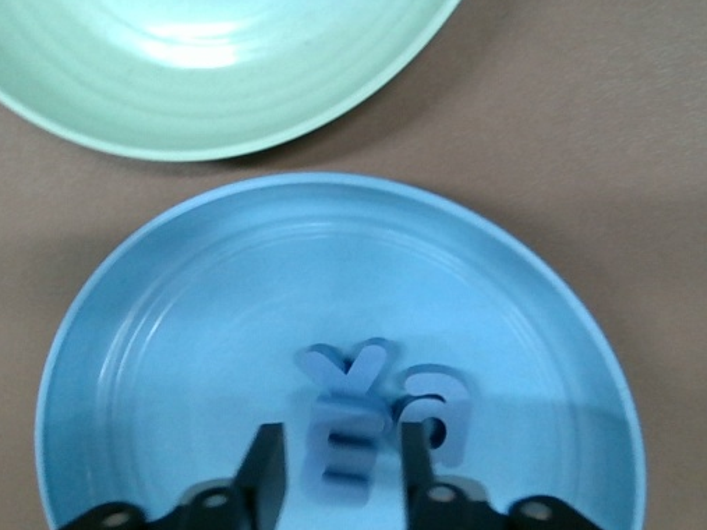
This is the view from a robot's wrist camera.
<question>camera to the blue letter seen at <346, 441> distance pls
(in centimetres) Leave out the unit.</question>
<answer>19.0</answer>
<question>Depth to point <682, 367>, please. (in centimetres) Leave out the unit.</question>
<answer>18.1</answer>
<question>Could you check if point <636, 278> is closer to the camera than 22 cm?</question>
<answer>Yes.</answer>
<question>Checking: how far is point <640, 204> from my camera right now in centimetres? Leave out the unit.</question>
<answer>17.4</answer>
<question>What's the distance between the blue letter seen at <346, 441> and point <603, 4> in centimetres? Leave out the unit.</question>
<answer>16.8</answer>
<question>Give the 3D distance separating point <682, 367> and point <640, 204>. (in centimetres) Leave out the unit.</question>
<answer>5.9</answer>
